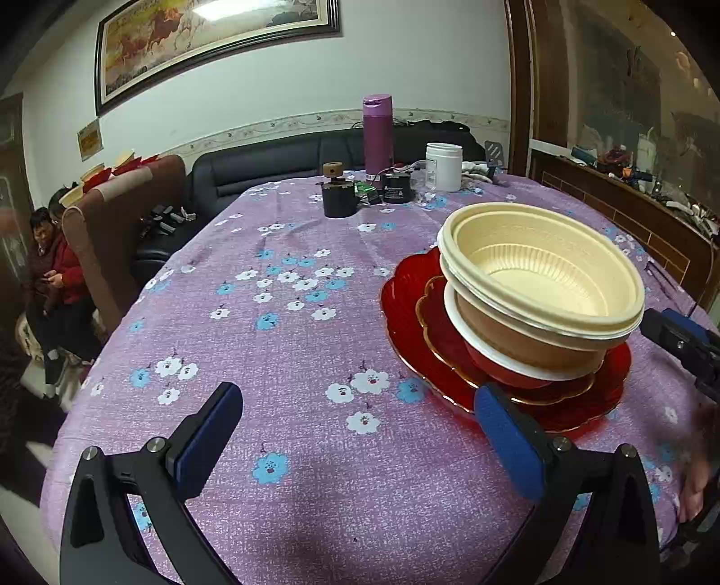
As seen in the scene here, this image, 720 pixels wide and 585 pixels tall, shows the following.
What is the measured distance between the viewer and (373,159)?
1.768 feet

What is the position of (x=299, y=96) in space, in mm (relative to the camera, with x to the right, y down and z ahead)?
(-376, -1306, 1363)

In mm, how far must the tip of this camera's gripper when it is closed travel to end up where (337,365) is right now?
79

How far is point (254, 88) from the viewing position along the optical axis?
127.8 cm

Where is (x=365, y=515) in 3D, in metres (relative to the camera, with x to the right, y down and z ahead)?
(0.004, 0.113, 0.114)

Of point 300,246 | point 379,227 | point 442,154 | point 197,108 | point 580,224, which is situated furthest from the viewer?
point 197,108

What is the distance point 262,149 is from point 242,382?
1.595m

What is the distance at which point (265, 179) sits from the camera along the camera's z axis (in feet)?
4.634

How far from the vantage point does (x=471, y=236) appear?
0.188 metres

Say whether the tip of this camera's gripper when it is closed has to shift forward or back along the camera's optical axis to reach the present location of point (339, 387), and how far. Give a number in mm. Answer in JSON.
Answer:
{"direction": "forward", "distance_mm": 60}

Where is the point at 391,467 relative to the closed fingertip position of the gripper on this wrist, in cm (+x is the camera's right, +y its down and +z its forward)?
(1.9, 6.0, 0.7)

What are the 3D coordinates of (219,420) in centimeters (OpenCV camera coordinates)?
(-5.0, 4.3, 8.4)

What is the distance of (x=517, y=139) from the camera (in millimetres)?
1350

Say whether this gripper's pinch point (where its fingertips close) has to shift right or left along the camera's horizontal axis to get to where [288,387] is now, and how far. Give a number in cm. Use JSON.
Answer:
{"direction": "left", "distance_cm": 5.2}

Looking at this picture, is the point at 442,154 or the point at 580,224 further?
the point at 442,154

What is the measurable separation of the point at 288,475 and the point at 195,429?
8.8 cm

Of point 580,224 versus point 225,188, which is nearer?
point 580,224

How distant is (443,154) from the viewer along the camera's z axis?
52.2 cm

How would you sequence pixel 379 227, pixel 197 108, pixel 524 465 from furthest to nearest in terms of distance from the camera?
pixel 197 108, pixel 379 227, pixel 524 465

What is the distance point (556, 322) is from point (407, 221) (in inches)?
13.57

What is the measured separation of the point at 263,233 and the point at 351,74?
1604 millimetres

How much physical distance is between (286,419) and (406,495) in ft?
0.298

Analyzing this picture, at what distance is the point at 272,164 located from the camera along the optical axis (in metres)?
1.387

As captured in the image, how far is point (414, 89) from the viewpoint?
4.554 ft

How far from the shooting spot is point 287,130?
1491mm

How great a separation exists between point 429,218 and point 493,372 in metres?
0.335

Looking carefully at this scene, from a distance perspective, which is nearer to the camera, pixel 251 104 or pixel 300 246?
pixel 300 246
